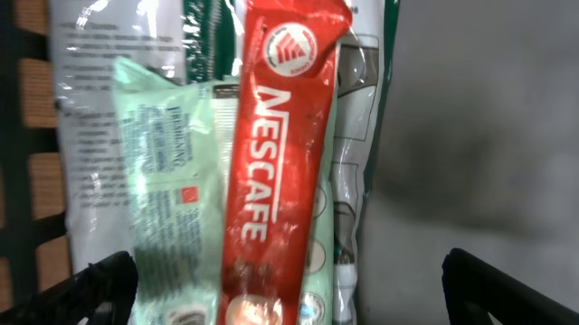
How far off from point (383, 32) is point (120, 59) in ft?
0.316

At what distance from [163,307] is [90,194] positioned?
2.03 inches

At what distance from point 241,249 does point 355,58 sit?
75 millimetres

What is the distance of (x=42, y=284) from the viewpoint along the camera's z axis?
0.114m

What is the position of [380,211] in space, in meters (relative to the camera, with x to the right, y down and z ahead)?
(0.038, 0.021, 0.124)

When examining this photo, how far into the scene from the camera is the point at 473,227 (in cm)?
12.1

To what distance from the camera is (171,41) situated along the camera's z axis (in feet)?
0.363

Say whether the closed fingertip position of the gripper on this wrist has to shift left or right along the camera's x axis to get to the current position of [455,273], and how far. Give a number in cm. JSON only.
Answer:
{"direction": "right", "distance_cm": 4.8}

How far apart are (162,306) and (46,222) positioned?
0.058 metres

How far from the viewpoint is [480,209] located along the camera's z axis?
0.120 metres

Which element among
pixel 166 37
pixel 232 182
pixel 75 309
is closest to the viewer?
pixel 75 309

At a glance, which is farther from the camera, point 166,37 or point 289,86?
point 166,37

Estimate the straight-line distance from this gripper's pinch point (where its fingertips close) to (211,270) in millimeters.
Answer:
27

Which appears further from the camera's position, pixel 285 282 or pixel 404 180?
pixel 404 180

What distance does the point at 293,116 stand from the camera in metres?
0.084

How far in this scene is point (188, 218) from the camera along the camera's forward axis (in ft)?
0.324

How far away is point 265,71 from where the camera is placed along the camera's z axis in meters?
0.083

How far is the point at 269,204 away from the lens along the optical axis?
0.088 meters

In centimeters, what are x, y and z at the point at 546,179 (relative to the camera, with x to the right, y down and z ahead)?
(10.2, 0.6, 11.5)

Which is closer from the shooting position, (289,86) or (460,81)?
(289,86)

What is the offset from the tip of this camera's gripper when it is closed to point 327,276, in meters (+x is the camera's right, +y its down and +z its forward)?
(0.014, 0.005, 0.004)

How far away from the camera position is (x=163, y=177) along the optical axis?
98 millimetres

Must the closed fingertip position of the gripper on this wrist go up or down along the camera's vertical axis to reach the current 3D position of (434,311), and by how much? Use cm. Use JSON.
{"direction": "down", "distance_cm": 3.1}

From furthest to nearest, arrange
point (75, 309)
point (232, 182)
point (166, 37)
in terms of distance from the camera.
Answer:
point (166, 37), point (232, 182), point (75, 309)

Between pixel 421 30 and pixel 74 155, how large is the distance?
0.144 meters

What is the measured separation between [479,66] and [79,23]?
6.04 inches

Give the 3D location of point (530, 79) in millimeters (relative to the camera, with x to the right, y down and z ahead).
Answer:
(93, -32, 112)
